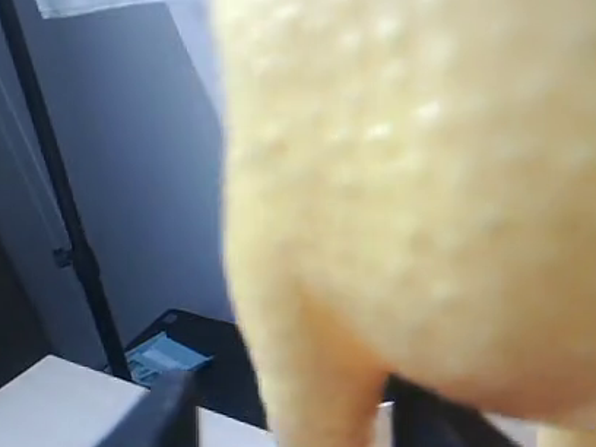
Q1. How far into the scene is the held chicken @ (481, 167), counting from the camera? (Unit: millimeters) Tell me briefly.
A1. The held chicken @ (481, 167) appears at a camera distance of 73 mm.

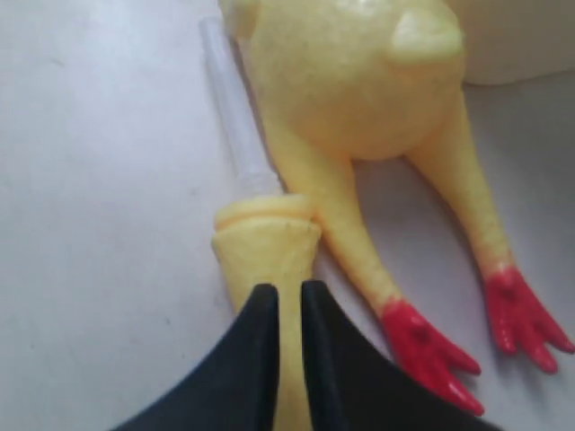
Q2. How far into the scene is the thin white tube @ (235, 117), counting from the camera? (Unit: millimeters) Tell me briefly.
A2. The thin white tube @ (235, 117) appears at a camera distance of 202 mm.

